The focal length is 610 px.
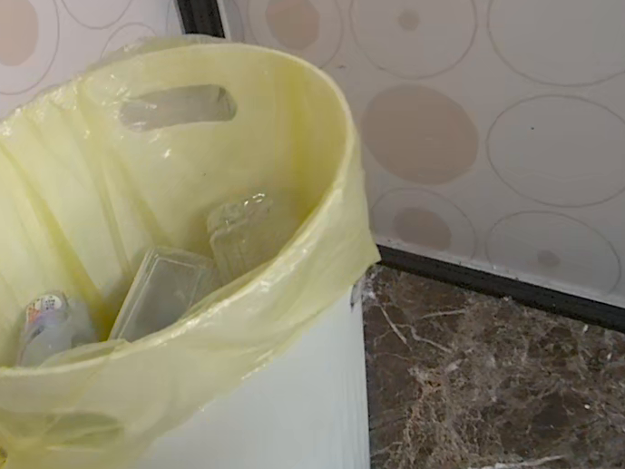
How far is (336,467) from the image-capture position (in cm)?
37.0

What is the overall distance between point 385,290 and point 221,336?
415mm

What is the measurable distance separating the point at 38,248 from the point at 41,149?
0.071m

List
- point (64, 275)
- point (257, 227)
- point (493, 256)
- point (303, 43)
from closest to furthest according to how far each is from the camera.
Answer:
point (257, 227) < point (64, 275) < point (303, 43) < point (493, 256)

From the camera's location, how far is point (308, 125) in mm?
372

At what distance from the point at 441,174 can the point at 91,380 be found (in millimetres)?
499

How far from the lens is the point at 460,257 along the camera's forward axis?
72.5 cm

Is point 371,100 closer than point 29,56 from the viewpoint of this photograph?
No

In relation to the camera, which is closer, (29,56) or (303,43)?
(29,56)

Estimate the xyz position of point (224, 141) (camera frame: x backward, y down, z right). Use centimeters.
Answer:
(-44.3, -6.2, -6.4)

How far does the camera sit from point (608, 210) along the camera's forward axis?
618mm

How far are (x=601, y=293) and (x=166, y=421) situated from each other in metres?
0.523

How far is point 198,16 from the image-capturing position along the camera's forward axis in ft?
2.099

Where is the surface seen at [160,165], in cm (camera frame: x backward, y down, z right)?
(-45.9, -4.9, -11.5)

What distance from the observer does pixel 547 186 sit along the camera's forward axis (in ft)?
2.065

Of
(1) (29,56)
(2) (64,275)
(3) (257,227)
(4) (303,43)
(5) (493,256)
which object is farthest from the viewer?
(5) (493,256)

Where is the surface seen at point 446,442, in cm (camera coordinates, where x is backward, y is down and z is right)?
(-52.6, 14.5, 9.0)

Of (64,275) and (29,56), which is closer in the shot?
(64,275)

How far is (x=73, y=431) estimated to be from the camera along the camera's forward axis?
0.240 m

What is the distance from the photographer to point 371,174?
0.709 metres

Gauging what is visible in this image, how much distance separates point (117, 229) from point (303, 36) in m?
0.281

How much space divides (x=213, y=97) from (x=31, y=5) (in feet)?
0.672

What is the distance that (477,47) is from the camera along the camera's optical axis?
574 mm
